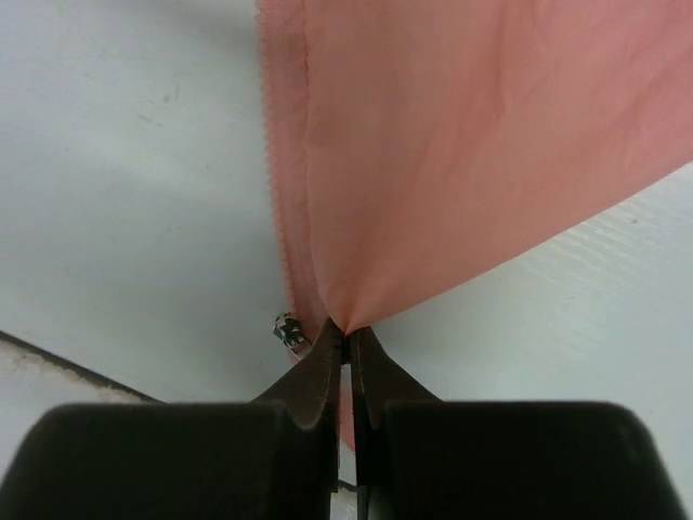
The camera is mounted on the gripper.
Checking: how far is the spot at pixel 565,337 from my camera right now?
~13.6 cm
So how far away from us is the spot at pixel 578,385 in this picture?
~14.2 cm
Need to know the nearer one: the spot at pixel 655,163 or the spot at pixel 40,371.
the spot at pixel 655,163
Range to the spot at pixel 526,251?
~12.7 cm
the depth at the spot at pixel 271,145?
~12.8 cm
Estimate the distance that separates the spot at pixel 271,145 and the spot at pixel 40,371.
~15.0 cm
